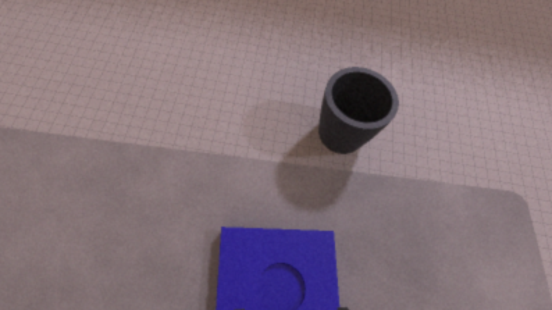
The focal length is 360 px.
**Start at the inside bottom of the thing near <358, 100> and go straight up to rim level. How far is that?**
Approximately 1.6 in

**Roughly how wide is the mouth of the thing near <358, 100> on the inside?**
Approximately 1.5 in

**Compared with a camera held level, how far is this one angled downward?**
Approximately 64 degrees

